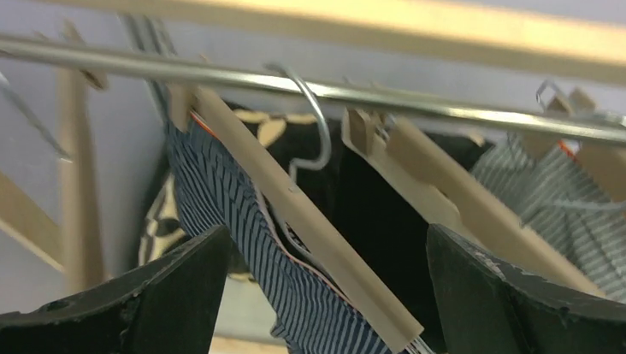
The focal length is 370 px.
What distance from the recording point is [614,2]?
45.2 cm

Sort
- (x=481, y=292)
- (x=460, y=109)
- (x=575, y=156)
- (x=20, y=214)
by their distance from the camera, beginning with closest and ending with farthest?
(x=481, y=292)
(x=460, y=109)
(x=575, y=156)
(x=20, y=214)

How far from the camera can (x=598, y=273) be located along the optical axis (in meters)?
0.255

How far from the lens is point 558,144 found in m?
0.261

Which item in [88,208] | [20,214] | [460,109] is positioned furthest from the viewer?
[20,214]

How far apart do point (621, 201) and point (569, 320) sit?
230 mm

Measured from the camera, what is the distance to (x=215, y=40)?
58.7cm

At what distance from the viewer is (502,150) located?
0.307 metres

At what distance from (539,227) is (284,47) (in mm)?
445

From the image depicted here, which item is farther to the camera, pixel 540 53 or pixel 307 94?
pixel 307 94

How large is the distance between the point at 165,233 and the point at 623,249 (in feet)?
1.731

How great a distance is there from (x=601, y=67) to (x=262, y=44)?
0.534m

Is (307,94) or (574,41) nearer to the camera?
(574,41)

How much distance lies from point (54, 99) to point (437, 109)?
0.434 metres

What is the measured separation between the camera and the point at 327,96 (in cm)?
14.0

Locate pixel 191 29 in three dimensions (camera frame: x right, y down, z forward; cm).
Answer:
(-18.3, -22.4, 57.3)

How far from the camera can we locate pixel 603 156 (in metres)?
0.229

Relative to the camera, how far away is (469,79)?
0.573m

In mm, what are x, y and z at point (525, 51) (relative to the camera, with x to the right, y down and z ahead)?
(62, -37, 104)

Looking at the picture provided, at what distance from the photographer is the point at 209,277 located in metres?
0.127

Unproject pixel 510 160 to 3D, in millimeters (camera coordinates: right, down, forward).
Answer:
(165, -14, 300)

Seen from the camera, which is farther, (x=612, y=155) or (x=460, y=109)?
(x=612, y=155)

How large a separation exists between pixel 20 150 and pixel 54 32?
0.132 meters
